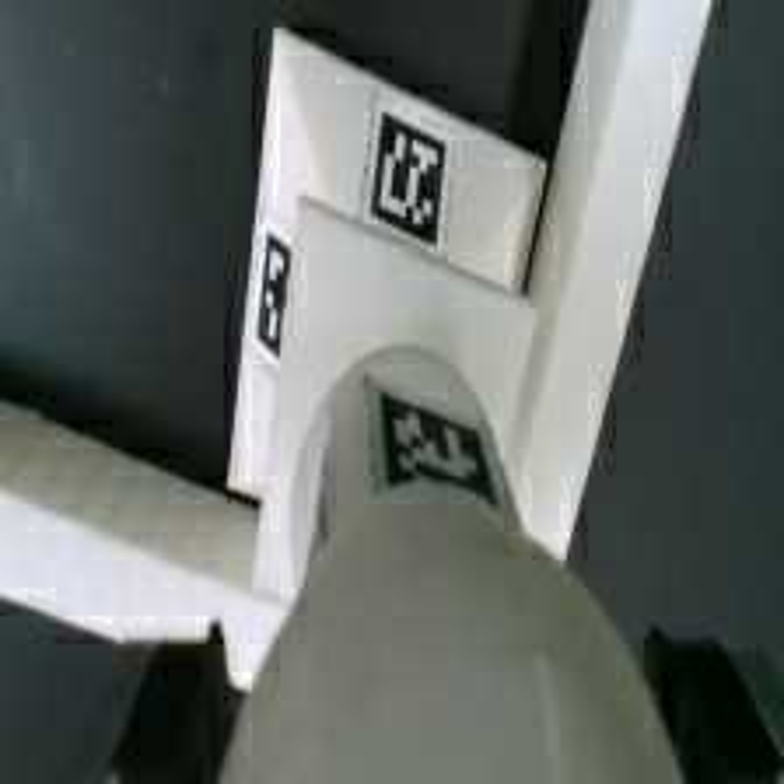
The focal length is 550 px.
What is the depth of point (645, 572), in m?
0.216
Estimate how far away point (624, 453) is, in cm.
20.5
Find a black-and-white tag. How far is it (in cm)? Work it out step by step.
Pixel: (411, 155)
Edges: (365, 171), (449, 177)
Span in pixels = sqrt((449 - 365)^2 + (177 - 171)^2) = 84 px
Physical span: about 2.5 cm
Distance from the camera = focal length * physical span / span in pixels = 550 * 2.5 / 84 = 16.4 cm
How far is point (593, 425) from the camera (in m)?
0.165
